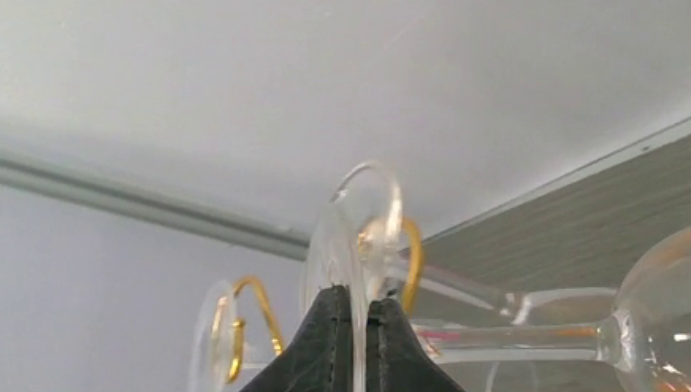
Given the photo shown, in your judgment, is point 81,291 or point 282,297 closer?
point 81,291

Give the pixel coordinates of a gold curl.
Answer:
(403, 251)

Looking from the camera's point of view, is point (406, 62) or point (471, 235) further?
point (471, 235)

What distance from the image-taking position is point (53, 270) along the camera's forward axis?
0.754 metres

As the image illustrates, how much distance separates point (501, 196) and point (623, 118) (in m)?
0.177

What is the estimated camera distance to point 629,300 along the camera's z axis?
188 millimetres

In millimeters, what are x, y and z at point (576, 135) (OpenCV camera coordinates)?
(204, -53, 601)

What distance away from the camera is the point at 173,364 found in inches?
30.99

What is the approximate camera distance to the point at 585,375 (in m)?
0.548

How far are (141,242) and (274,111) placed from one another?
0.953 feet

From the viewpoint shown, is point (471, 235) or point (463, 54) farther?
point (471, 235)

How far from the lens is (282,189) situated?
768mm

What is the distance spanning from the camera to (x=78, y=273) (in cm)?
76.5

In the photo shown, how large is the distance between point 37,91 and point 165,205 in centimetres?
22.3

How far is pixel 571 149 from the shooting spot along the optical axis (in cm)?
62.3

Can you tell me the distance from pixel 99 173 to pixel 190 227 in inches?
4.84

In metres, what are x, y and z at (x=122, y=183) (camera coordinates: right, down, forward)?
(-0.251, -0.013, 0.789)

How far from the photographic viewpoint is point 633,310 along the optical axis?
185 millimetres
